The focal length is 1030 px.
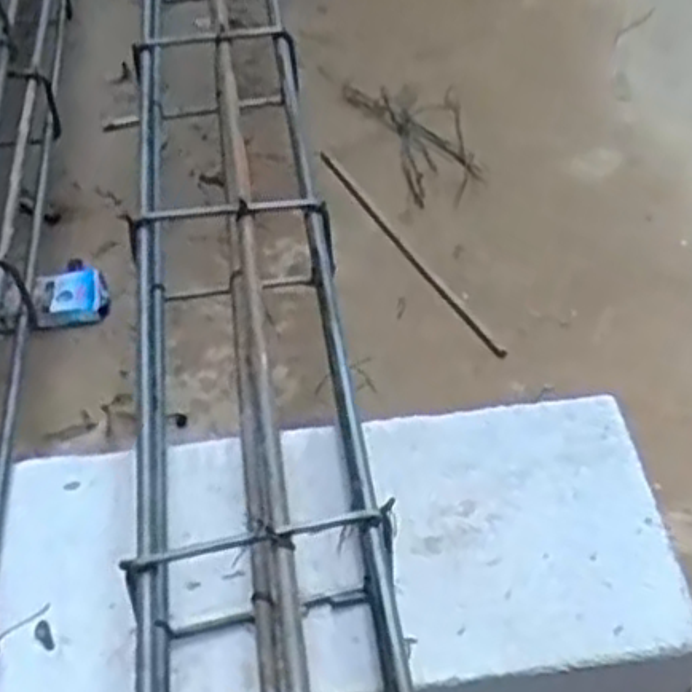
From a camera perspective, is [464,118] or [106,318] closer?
[106,318]

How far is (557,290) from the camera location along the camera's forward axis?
855 mm

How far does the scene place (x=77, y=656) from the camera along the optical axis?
0.58 metres

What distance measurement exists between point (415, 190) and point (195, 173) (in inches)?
8.54

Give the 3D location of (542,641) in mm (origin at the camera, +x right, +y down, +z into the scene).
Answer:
(110, 166, 568)

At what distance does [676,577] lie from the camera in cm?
58.8

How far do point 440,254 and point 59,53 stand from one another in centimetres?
45.4

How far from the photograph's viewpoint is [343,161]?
3.326 feet

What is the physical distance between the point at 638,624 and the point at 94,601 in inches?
12.25

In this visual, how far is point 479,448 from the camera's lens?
2.174ft

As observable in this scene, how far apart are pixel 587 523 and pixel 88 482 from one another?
1.033 feet

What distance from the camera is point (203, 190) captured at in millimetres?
1005

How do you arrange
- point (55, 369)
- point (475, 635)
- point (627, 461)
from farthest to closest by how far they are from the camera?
1. point (55, 369)
2. point (627, 461)
3. point (475, 635)

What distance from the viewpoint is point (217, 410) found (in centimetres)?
81.2

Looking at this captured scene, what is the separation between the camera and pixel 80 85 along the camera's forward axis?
1.13 m

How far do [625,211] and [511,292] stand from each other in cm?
16.2

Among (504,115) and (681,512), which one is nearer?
(681,512)

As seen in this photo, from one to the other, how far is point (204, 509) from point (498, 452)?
0.19m

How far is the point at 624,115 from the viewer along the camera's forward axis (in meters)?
1.02

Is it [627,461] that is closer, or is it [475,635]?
[475,635]

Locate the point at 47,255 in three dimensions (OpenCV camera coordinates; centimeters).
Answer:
(-27.2, -8.1, 95.9)

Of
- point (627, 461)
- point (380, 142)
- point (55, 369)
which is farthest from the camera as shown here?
point (380, 142)

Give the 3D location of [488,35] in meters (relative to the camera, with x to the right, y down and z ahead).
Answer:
(0.153, -0.332, 1.119)
